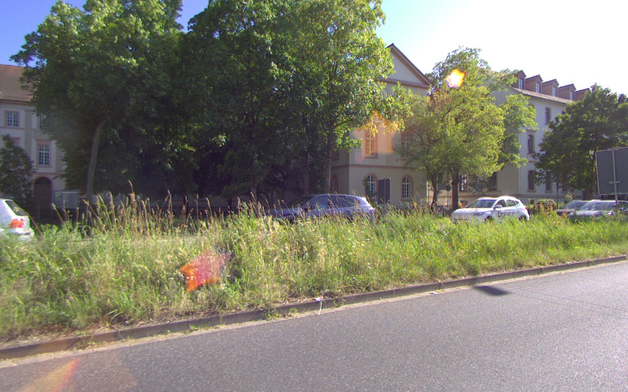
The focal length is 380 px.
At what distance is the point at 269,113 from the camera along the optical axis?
997 inches

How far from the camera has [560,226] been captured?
9.62 metres

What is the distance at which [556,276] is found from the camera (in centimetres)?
724

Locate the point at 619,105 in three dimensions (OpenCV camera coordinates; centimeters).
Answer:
(2636, -755, 3339)

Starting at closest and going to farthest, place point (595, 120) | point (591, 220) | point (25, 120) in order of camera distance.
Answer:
point (591, 220) → point (595, 120) → point (25, 120)

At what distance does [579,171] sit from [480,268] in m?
36.5

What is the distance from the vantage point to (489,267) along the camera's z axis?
7.29m

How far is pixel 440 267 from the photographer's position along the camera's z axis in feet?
21.8

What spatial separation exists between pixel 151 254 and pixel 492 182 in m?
49.8

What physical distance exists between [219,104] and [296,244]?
46.8 ft

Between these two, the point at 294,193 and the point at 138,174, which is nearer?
the point at 138,174

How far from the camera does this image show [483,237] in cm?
821

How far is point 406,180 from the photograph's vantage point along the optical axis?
123 ft

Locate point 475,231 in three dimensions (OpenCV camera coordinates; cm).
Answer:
(362, 77, 870)

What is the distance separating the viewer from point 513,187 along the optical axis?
45.5 m

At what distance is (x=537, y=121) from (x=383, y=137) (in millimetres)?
23797

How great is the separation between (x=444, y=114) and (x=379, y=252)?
30.1 metres

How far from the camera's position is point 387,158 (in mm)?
36277

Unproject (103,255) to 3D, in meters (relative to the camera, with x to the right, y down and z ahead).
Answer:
(-2.67, 0.73, 4.86)

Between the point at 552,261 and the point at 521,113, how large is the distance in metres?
36.4

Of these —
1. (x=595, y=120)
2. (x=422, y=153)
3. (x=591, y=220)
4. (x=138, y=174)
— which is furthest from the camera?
(x=595, y=120)

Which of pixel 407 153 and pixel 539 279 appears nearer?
pixel 539 279
